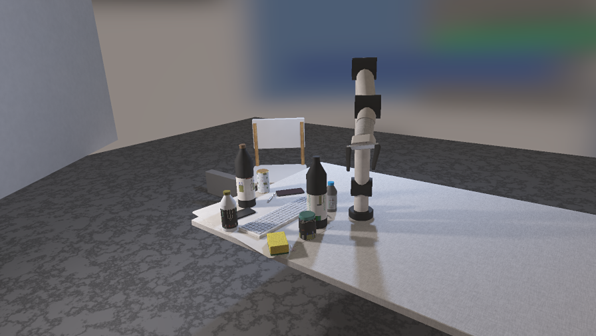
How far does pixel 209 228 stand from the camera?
5.260 feet

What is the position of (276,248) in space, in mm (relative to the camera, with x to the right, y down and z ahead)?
(-81, 300, 1356)

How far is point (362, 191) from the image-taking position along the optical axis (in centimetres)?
158.2

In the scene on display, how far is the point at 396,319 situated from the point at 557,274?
0.92 m

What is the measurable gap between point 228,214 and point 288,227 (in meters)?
0.26

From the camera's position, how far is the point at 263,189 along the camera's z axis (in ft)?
6.38

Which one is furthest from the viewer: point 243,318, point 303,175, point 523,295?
point 303,175

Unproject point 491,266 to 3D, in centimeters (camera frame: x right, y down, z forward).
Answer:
(67.3, 34.0, 125.8)

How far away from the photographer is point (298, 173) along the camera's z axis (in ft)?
7.39

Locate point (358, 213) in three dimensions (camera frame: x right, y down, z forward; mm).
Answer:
(270, 202, 1607)

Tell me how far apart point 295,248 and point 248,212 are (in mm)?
398

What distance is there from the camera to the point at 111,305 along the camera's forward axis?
83.05 inches

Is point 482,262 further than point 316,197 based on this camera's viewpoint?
No

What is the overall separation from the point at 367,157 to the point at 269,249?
556 mm

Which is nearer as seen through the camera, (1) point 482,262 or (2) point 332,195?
(1) point 482,262

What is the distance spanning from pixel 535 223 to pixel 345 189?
878mm

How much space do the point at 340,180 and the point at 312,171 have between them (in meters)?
0.66

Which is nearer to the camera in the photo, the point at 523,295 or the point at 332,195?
the point at 523,295

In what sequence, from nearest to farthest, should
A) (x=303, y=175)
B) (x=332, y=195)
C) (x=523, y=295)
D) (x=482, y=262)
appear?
(x=523, y=295)
(x=482, y=262)
(x=332, y=195)
(x=303, y=175)

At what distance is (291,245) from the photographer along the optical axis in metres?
1.43

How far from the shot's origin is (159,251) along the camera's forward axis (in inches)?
104.67

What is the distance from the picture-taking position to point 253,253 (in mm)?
2593

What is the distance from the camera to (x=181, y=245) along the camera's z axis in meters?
2.74
